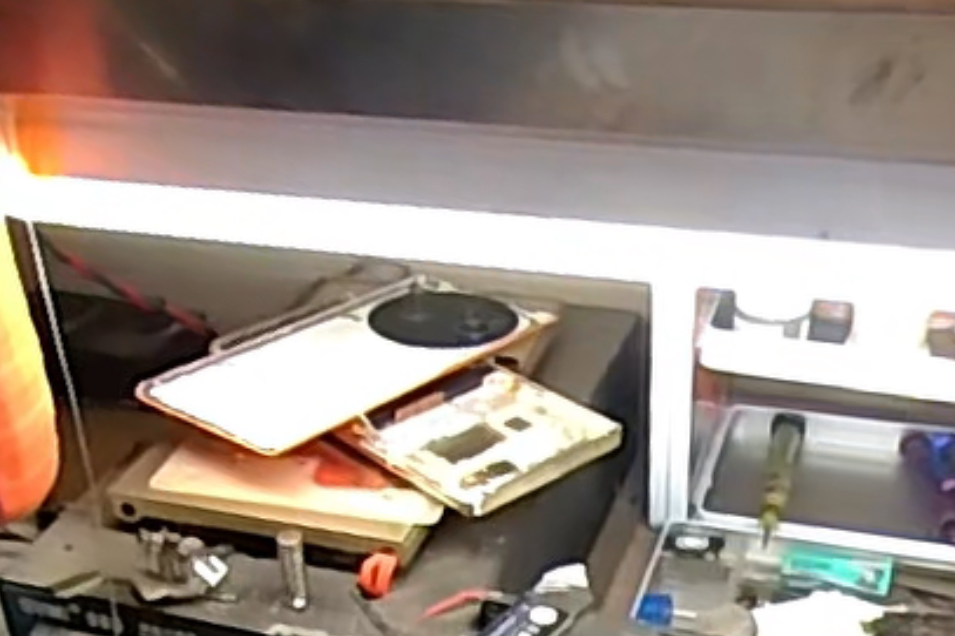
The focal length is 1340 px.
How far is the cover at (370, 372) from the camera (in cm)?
50.9
